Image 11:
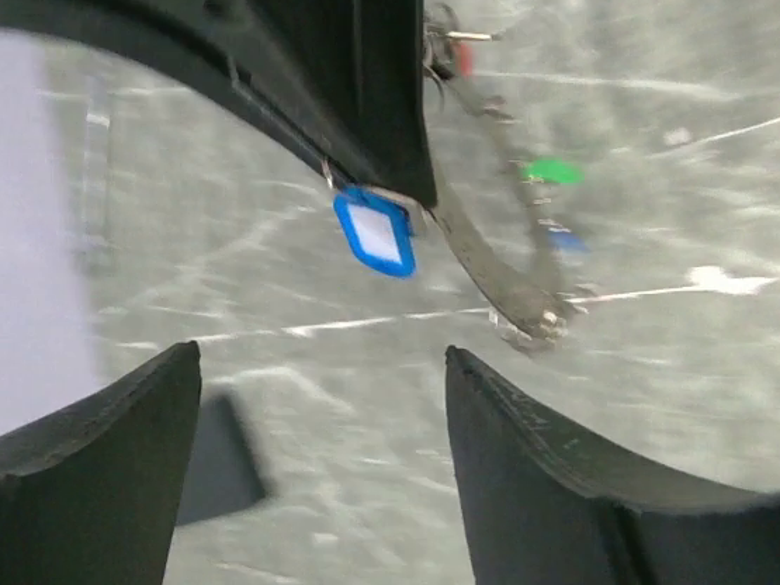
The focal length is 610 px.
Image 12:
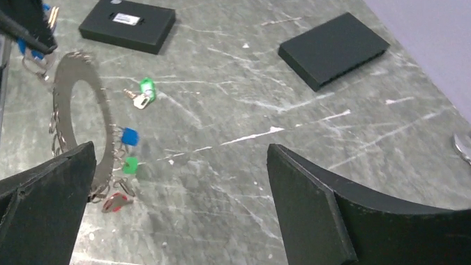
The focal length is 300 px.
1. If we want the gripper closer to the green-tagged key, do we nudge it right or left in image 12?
Left
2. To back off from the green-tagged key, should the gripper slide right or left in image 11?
Left
